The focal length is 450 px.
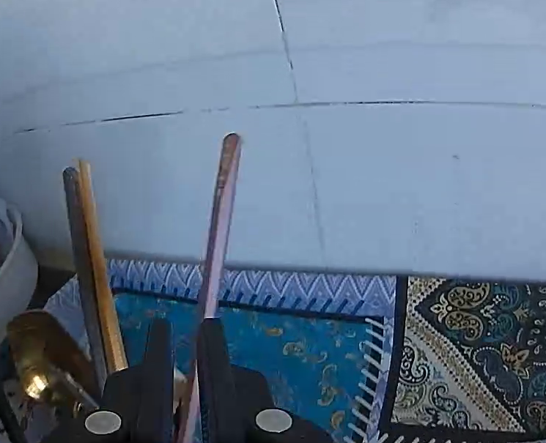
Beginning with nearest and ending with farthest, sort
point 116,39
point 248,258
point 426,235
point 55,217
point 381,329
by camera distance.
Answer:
point 116,39, point 426,235, point 381,329, point 248,258, point 55,217

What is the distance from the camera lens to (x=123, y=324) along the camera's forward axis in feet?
1.164

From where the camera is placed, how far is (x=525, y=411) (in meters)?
0.241

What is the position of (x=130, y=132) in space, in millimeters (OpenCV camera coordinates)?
(-87, -56, 267)

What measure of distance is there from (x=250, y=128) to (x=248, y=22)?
6.0cm

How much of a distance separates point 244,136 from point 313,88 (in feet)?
0.166

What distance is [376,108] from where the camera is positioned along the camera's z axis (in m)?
0.215

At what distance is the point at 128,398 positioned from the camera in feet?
0.270

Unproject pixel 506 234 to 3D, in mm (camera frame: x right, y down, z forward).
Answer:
(136, 7, 235)

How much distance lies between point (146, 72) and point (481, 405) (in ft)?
0.946

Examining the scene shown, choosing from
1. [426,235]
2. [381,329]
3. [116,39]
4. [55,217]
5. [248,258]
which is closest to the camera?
[116,39]

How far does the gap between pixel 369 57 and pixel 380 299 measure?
146 mm

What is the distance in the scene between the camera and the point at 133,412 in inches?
3.09

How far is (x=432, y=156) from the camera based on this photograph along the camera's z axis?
0.222 m

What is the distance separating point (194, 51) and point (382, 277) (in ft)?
0.559

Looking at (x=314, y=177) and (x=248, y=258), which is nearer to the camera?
(x=314, y=177)

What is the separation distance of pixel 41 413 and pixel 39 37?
24.0cm

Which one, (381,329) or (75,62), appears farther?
(381,329)

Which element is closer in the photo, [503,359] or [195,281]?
[503,359]

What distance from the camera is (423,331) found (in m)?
0.273

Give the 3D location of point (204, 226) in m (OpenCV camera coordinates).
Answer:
(-0.046, 0.003, 0.302)

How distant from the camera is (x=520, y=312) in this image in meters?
0.243

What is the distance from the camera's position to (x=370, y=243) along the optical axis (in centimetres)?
27.0
